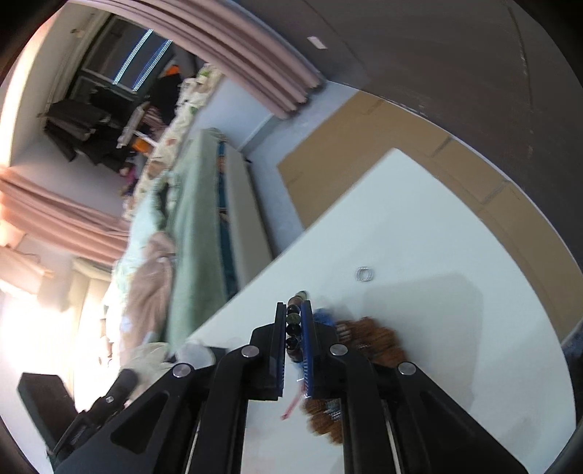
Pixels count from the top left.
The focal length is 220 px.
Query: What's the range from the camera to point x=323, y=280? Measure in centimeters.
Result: ~20.7 cm
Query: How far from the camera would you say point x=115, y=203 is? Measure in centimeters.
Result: ~174.7 cm
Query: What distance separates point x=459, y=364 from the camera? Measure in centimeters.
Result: ~10.1 cm
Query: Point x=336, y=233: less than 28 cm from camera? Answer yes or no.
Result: yes
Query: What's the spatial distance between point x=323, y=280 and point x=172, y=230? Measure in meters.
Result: ~0.664 m
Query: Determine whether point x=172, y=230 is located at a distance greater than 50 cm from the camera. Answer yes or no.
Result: yes
